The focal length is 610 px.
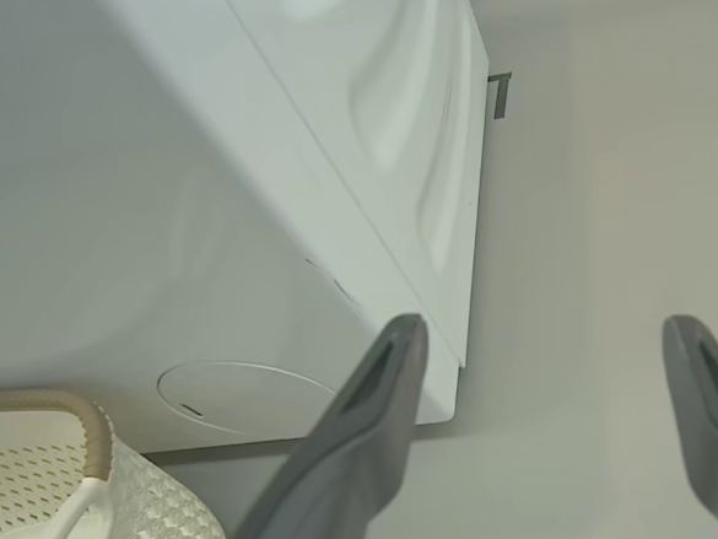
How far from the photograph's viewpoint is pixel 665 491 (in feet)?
1.012

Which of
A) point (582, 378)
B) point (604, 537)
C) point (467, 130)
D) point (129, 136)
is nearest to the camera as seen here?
point (129, 136)

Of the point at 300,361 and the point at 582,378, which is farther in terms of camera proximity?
the point at 582,378

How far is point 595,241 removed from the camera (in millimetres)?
464

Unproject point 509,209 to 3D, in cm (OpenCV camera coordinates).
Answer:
(13.1, -5.5, 53.4)

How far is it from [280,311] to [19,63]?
13.3 centimetres

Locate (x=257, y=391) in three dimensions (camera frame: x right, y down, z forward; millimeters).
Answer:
(-58, 71, 369)

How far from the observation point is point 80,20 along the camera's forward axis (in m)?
0.208

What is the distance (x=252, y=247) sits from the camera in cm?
26.9

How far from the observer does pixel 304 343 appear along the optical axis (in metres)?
0.321

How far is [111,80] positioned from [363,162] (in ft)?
0.407

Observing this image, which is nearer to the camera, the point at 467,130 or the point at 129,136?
the point at 129,136

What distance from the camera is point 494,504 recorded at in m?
0.354

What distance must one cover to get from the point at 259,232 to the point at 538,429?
0.223 meters

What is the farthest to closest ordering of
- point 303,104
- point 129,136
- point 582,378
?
point 582,378 → point 303,104 → point 129,136

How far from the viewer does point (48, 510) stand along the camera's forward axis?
1.598 ft

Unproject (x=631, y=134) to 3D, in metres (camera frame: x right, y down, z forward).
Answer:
(0.246, -0.128, 0.530)

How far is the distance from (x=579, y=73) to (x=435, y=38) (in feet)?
0.783

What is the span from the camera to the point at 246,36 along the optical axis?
0.245 metres

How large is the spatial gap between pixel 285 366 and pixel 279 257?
9.1cm

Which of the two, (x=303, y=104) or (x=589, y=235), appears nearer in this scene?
(x=303, y=104)

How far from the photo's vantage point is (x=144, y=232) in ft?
0.898

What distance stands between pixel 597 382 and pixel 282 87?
26.2cm
